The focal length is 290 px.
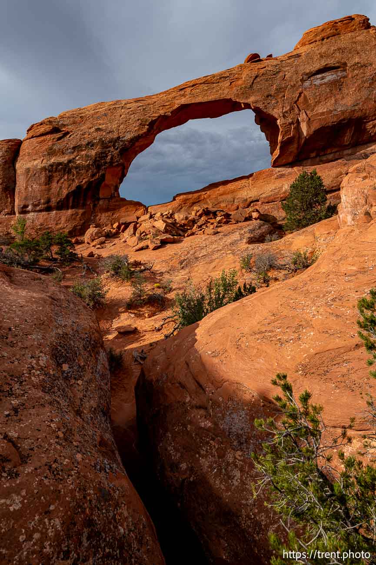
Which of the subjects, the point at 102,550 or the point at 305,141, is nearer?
the point at 102,550

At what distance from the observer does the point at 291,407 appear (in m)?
2.12

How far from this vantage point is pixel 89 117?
22.6 m

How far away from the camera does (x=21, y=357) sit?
278cm

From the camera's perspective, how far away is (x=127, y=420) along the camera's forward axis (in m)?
5.48

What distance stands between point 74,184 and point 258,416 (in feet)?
73.4

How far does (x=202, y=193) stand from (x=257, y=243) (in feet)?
29.4

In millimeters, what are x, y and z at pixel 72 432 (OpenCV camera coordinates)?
(-967, 1261, 2465)

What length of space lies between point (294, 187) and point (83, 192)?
49.0ft

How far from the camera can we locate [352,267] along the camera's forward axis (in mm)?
3961

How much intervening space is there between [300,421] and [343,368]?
53.0 inches

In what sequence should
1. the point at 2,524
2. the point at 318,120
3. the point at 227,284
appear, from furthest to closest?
the point at 318,120 → the point at 227,284 → the point at 2,524

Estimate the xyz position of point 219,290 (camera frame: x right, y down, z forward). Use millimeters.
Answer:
(934, 227, 8758)

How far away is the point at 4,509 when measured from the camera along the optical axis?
1.70m

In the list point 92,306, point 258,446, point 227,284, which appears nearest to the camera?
point 258,446

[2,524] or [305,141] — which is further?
[305,141]

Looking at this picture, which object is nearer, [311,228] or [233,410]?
[233,410]

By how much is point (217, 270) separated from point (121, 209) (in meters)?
13.2

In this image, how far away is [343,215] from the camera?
18.2 ft

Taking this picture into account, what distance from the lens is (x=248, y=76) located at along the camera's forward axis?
20.6 m

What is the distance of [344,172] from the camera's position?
773 inches

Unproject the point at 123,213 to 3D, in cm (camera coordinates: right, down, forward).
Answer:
(-506, -541, 2292)

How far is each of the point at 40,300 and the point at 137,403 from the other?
8.00 feet
